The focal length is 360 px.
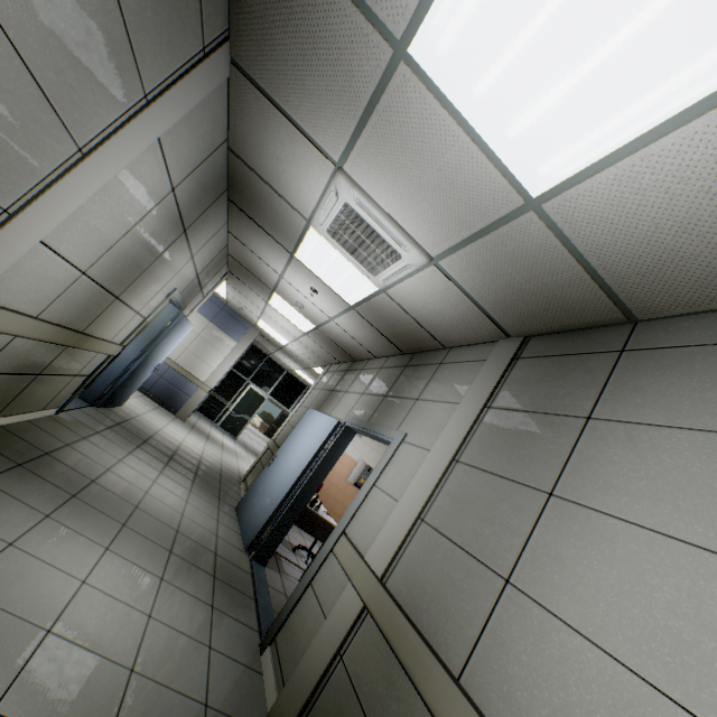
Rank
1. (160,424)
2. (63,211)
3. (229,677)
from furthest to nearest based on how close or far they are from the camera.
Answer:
(160,424)
(229,677)
(63,211)

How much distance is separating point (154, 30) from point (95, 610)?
3.31 meters

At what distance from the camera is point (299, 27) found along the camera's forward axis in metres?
1.92

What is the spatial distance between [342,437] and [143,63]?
4.17 m

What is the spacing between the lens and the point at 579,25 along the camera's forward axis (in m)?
1.27

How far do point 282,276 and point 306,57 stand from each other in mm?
3533

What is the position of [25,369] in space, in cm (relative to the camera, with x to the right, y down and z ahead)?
(-291, 9, 313)

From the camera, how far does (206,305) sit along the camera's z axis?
33.7 ft

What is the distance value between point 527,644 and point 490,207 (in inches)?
86.3

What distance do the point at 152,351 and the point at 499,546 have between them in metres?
6.17

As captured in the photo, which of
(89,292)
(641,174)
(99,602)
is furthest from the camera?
(89,292)

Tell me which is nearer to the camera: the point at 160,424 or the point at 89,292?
the point at 89,292

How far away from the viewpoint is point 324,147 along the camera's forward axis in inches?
101

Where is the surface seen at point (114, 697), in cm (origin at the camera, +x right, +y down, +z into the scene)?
(-125, 174, 184)

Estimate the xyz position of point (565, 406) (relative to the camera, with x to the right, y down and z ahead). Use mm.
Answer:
(1266, 292, 2195)

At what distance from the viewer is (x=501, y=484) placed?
2.18 m

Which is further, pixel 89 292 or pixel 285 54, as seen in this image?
pixel 89 292

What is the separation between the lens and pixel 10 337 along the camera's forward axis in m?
2.62

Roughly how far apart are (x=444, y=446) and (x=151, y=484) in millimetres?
3862

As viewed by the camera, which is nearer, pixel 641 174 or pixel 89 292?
pixel 641 174

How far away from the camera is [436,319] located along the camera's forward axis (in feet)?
12.0

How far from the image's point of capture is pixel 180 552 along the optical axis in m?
3.55

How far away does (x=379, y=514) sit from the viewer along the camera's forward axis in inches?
117
